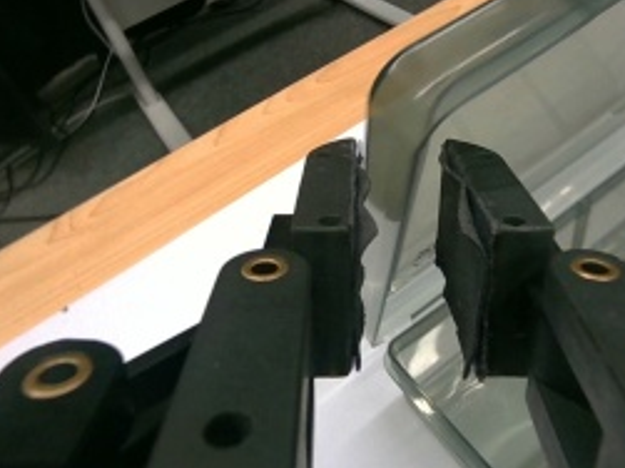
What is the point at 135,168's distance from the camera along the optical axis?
4.869ft

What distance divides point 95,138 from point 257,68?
51.5 centimetres

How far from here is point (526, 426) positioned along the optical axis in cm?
19.3

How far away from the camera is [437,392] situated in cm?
20.8

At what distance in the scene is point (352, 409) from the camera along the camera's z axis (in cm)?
21.6

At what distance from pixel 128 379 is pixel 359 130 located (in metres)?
0.275

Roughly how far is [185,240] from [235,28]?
1733mm

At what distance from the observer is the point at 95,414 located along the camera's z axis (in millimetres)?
58

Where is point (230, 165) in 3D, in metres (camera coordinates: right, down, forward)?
(-0.053, -0.046, 0.363)

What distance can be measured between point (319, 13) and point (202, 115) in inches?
23.11

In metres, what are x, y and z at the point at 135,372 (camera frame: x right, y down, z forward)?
(-0.022, 0.017, 0.070)

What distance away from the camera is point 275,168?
0.350 metres

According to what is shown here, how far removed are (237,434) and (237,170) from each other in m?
0.312

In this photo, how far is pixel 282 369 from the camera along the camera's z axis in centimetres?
5.8

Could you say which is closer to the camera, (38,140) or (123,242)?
(123,242)

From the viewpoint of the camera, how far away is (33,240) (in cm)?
36.0

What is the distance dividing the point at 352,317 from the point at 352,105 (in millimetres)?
307

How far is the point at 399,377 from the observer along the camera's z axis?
6.97 inches

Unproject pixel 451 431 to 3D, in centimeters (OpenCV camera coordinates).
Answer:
(4.3, 6.1, 16.5)

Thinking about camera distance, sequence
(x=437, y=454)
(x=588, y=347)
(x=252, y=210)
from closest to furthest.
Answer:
(x=588, y=347) → (x=437, y=454) → (x=252, y=210)

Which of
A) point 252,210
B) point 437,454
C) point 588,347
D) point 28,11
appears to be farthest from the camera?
point 28,11

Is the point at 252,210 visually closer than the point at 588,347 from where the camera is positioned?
No

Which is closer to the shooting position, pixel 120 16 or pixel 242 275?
pixel 242 275
